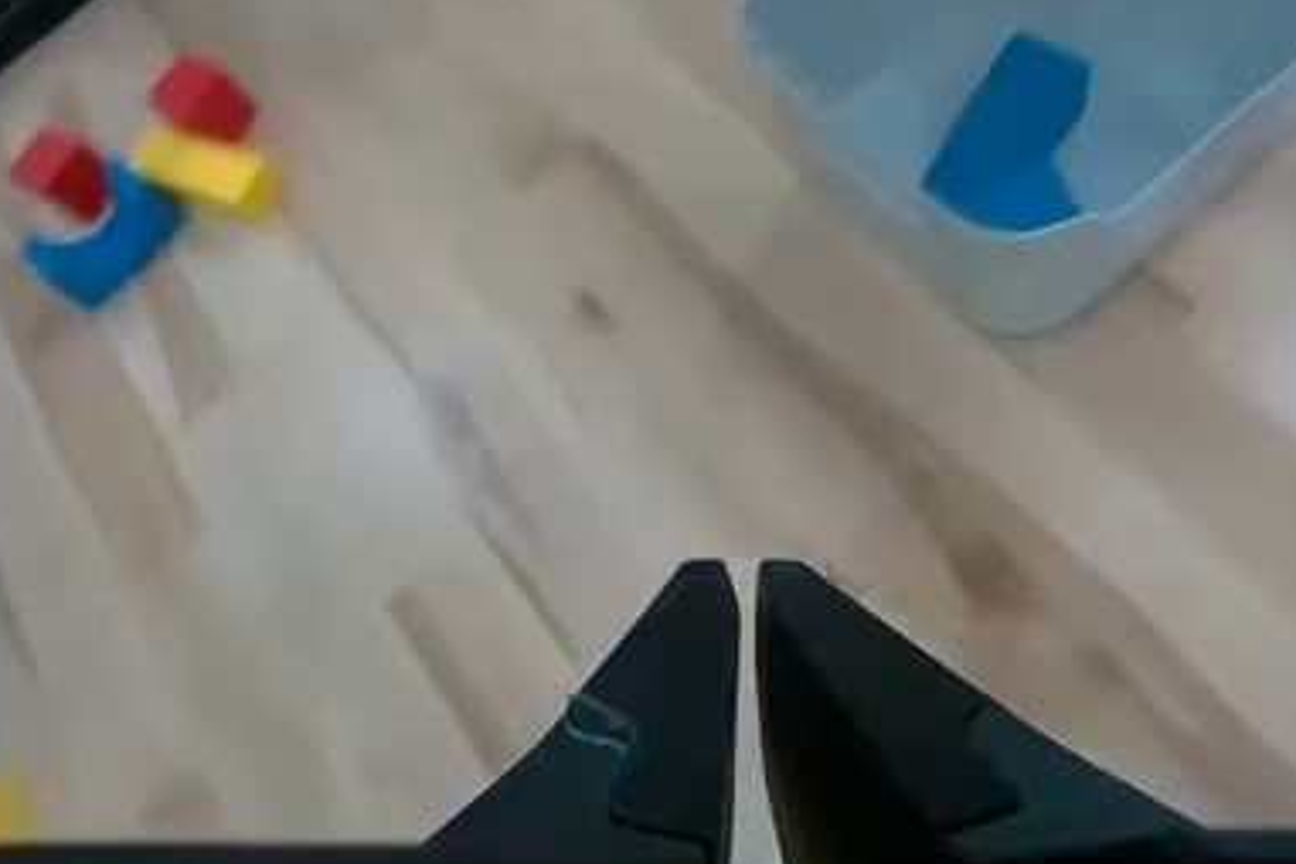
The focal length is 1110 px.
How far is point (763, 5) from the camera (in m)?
0.362
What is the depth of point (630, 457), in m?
0.395
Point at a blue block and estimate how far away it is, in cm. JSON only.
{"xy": [93, 263], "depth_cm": 48.7}
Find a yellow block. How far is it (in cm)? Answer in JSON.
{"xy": [222, 175], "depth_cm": 48.6}
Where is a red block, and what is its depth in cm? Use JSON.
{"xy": [198, 96], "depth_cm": 49.5}
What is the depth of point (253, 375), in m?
0.458
